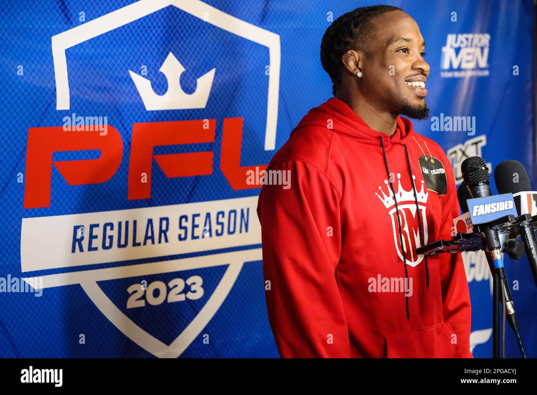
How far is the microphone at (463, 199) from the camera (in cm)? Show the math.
Edges: (460, 184), (467, 211)
True span across the view ~ 7.6 cm
Apparent span = sqrt((467 - 460)**2 + (211 - 184)**2) = 28 px
Focal length ~ 570 px
Depth = focal length * true span / apparent span = 570 * 7.6 / 28 = 154.7 cm
